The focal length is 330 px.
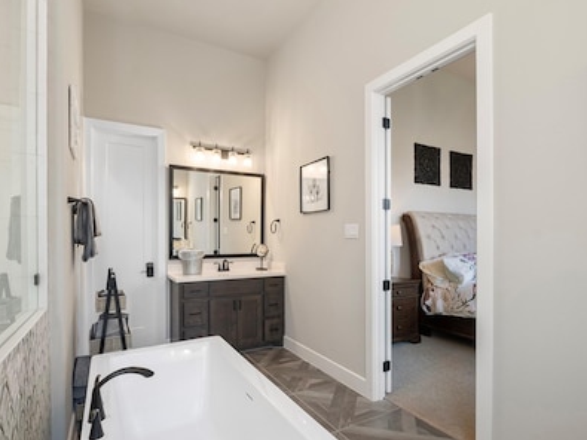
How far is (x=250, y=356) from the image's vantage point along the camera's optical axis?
320 cm

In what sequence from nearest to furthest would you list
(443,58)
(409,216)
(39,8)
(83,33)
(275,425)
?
(275,425) < (39,8) < (443,58) < (83,33) < (409,216)

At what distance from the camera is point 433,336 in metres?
3.81

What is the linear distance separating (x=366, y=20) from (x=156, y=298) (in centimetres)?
309

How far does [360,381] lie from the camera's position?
2431 millimetres

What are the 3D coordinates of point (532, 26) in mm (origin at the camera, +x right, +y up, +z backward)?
(1093, 877, -1580)

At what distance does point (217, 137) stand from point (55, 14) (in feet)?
7.01

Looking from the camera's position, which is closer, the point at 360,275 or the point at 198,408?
the point at 198,408

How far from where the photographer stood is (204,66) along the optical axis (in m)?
3.74

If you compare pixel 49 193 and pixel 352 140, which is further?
pixel 352 140

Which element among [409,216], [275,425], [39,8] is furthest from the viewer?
[409,216]

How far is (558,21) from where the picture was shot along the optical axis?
4.91 feet

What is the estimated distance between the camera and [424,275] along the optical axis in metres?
3.69

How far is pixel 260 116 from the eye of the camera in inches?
158

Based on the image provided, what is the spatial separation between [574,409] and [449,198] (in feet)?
11.3

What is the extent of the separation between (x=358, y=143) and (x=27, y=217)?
2.10 metres

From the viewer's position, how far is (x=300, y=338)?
319 centimetres

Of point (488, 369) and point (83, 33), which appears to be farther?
point (83, 33)

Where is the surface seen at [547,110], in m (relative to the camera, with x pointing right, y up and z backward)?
(1.13, 0.48, -1.52)

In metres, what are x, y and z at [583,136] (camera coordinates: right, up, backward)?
(1.20, 0.34, -1.41)

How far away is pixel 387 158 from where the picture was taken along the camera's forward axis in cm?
249

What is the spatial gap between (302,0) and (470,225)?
3.29 metres

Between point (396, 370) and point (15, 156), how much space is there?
2.96 meters
